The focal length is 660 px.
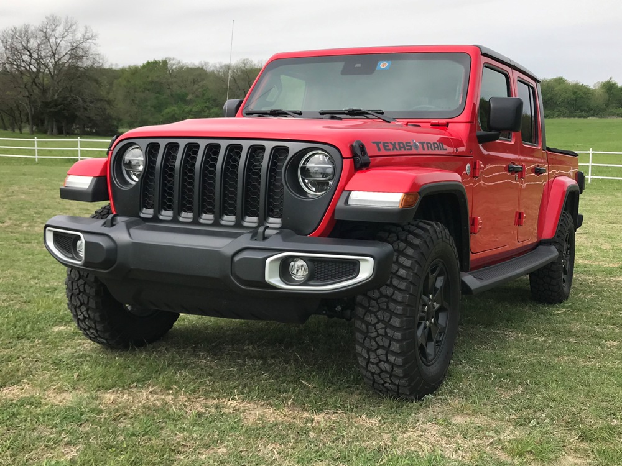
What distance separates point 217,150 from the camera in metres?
3.20

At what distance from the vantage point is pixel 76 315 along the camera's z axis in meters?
3.87

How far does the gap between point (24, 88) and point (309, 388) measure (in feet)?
220

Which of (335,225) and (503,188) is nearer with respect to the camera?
(335,225)

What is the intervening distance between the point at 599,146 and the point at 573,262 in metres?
43.1

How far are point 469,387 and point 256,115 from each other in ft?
7.33

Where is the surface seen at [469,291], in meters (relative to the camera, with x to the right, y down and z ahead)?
(0.92, 0.34, 3.82)

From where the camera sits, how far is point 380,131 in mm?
3303

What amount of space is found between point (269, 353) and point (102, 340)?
100 centimetres

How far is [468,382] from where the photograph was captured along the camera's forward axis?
143 inches

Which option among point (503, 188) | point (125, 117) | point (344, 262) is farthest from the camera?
point (125, 117)

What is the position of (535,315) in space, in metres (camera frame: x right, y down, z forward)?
(1.82, 0.67, 5.36)

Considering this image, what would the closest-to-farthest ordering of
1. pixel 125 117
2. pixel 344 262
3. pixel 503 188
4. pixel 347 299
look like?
pixel 344 262 → pixel 347 299 → pixel 503 188 → pixel 125 117

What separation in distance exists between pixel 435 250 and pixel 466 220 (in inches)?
23.2

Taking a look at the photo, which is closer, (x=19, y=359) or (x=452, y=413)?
(x=452, y=413)

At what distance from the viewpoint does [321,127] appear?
315 cm

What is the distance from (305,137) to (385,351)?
42.3 inches

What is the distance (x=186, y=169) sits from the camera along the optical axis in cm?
325

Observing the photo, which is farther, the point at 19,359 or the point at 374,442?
the point at 19,359

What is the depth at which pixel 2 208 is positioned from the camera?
10.9 meters

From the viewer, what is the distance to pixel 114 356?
395cm

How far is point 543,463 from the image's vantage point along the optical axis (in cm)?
272

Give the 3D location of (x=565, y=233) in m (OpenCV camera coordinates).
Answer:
(2.28, 0.00, 5.92)
